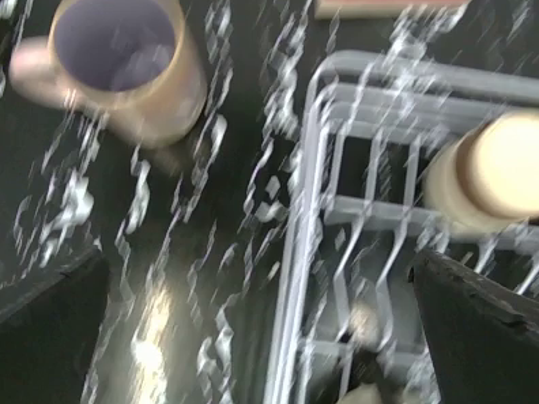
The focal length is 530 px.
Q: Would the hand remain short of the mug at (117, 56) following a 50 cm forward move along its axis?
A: nope
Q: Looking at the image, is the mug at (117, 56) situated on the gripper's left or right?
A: left
